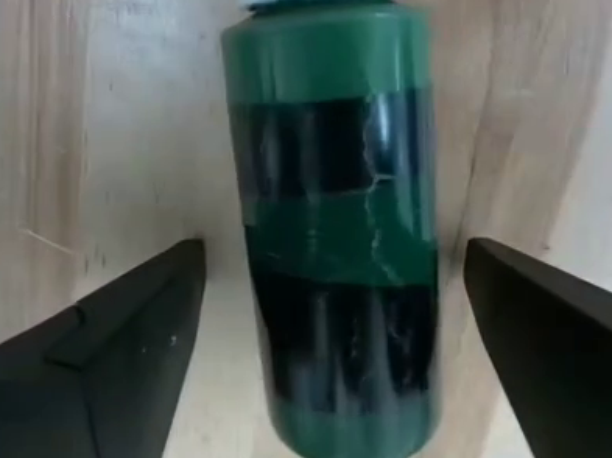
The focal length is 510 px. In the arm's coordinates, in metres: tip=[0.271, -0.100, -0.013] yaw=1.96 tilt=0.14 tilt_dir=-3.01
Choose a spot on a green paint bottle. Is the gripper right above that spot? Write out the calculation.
Green paint bottle: pixel (326, 53)
Where the gripper would land: (348, 266)
Gap right in the picture ~ -0.008 m
Gap up in the picture ~ 0.044 m
Picture right, in the arm's axes = (cos(yaw), sin(yaw)) = (cos(1.96), sin(1.96)) = (-0.379, 0.925)
Picture up, in the arm's axes = (-sin(yaw), cos(yaw)) = (-0.925, -0.379)
Move = gap right * picture right + gap up * picture up = -0.008 * (-0.379, 0.925) + 0.044 * (-0.925, -0.379) = (-0.038, -0.024) m
New position = tip + move = (0.271, -0.100) + (-0.038, -0.024) = (0.233, -0.124) m
Length of the move = sqrt((-0.038)**2 + (-0.024)**2) = 0.045 m
Lined up (within 0.02 m)? 0.045 >= 0.02, so no
